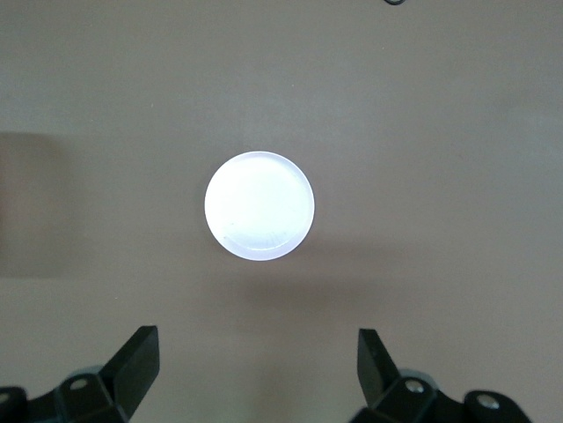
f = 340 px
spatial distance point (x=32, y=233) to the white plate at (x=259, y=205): 16.3 inches
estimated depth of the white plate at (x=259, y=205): 23.1 inches
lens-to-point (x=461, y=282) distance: 23.5 inches
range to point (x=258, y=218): 23.2 inches
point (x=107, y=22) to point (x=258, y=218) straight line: 16.1 inches
